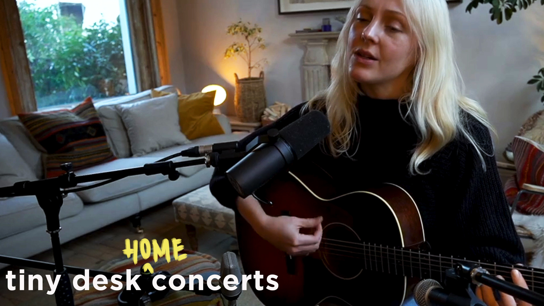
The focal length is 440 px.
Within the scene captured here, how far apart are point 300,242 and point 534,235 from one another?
4.33ft

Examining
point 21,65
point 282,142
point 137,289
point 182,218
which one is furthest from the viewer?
point 21,65

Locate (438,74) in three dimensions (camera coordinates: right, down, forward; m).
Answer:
(0.41, -0.19, 1.08)

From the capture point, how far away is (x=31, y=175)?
2770 mm

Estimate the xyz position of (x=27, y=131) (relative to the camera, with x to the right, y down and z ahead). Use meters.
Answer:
(-1.67, -0.15, 3.01)

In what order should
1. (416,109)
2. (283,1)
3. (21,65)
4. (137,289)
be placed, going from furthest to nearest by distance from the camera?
1. (283,1)
2. (21,65)
3. (137,289)
4. (416,109)

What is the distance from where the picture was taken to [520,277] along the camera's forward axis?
0.74 m

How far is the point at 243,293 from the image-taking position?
89.7 inches

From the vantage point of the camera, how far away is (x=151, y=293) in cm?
134

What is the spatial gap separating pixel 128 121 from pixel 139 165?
40cm

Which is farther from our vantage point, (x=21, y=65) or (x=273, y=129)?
(x=21, y=65)

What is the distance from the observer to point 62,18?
3814mm

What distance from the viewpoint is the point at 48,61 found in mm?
3738

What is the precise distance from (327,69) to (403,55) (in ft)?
9.88

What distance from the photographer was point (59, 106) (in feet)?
12.5

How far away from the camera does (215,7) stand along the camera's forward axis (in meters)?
4.65

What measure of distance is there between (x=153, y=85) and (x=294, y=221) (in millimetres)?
3840

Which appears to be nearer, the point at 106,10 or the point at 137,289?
the point at 137,289

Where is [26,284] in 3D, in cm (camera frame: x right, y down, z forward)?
(-138, 74, 248)

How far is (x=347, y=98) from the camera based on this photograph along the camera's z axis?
1.22 metres

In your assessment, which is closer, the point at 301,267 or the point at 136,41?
the point at 301,267

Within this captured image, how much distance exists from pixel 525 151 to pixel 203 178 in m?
2.27

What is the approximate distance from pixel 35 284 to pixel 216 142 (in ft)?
5.41
